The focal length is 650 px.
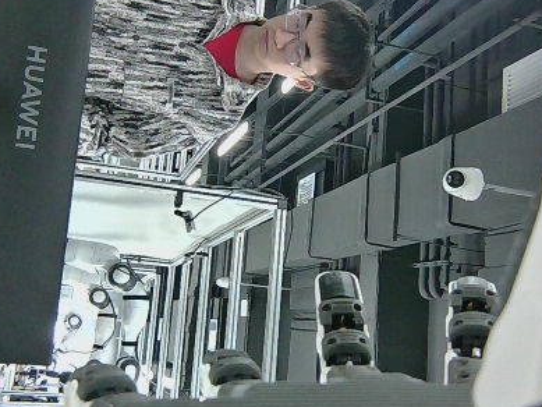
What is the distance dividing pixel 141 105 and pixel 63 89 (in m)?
0.971

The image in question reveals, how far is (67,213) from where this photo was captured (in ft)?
2.176

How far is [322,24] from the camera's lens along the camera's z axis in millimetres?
1464

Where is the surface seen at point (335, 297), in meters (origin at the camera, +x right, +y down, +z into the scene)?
(0.034, 0.049, 0.339)

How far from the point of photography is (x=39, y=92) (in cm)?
66.1

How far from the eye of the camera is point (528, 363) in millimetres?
103

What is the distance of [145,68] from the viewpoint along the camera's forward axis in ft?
5.290

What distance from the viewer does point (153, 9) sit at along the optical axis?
1.593 meters

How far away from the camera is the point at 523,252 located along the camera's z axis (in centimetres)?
11.5

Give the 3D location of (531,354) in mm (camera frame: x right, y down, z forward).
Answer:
(42, 24, 103)

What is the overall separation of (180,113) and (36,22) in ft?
3.237

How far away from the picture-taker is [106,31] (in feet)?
5.164

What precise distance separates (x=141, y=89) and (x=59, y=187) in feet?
3.273

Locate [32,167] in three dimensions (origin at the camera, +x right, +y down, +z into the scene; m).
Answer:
(-0.238, -0.035, 0.653)

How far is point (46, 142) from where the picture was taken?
0.659 m

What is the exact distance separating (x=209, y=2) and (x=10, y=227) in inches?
44.74
